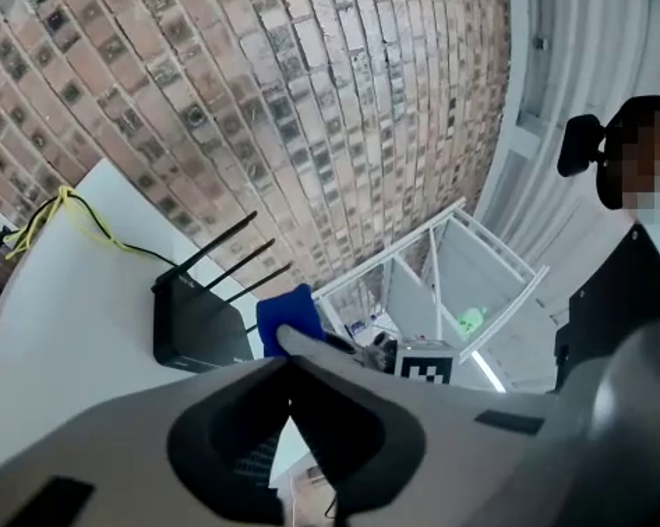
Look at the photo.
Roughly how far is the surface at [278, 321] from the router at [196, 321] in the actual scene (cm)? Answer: About 19.2 cm.
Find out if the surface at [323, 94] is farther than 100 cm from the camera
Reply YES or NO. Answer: NO
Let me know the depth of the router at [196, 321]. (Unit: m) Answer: 0.310 m from the camera.
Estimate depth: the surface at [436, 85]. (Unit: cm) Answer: The surface at [436, 85] sits about 58.1 cm away.
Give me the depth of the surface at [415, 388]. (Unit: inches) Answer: About 2.8 in.
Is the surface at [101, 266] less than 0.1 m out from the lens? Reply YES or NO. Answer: NO
